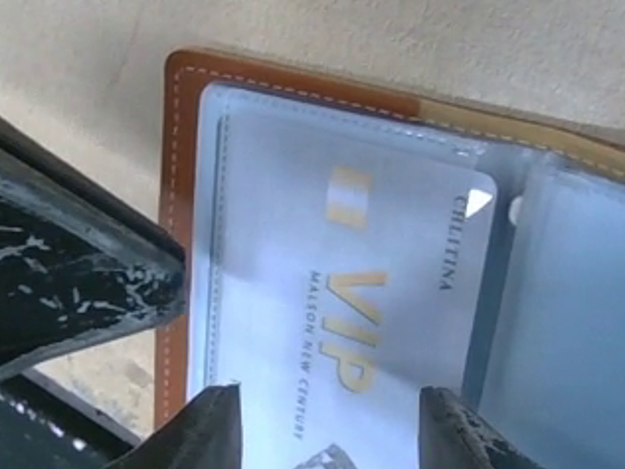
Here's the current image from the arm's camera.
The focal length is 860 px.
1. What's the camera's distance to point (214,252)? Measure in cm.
About 18.1 centimeters.
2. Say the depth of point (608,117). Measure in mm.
About 140 millimeters.
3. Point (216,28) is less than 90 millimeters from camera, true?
Nope.
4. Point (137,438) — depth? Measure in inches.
About 9.2 inches.
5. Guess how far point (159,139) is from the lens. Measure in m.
About 0.195 meters.
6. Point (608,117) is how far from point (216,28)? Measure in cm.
About 8.2 centimeters.
